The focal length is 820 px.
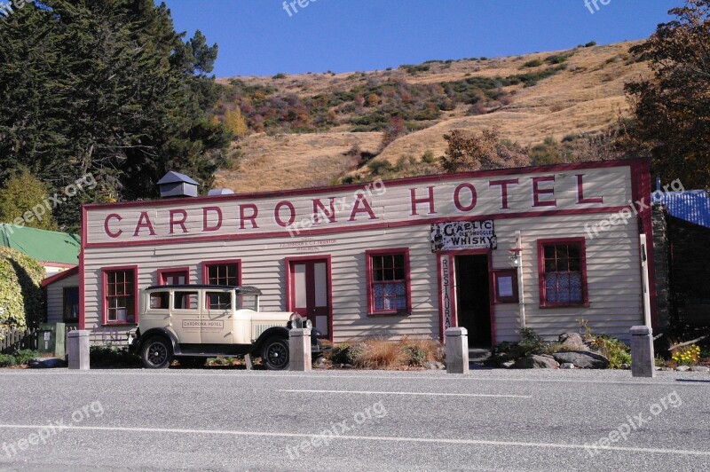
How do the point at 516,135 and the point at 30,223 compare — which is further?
the point at 516,135

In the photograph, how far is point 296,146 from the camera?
3083 inches

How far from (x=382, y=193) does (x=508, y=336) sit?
15.9 ft

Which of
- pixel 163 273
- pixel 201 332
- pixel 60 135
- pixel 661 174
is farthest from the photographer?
pixel 60 135

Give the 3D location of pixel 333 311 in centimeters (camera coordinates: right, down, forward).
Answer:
(-57, 198, 2134)

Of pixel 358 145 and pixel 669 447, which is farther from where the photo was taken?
pixel 358 145

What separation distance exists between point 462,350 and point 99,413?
273 inches

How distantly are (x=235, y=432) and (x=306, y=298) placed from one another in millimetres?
12305

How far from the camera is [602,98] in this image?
72.7 m

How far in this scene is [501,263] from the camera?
20.1 m

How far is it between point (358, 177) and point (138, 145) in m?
18.3

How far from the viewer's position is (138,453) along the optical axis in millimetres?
8648

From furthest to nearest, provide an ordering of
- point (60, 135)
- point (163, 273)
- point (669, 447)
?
point (60, 135), point (163, 273), point (669, 447)

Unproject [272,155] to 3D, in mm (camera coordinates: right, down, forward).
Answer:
(-7704, -7456, 76000)

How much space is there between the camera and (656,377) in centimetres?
1406

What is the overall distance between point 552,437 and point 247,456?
3268mm

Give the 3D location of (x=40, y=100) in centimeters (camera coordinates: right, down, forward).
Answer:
(-1540, -662, 4006)

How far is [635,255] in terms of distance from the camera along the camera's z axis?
19.1m

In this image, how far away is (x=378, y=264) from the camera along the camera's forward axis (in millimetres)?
21172

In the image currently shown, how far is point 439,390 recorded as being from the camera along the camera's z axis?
39.5ft

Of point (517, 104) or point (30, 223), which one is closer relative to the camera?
point (30, 223)

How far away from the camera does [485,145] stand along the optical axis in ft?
155

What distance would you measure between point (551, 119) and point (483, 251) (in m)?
50.4
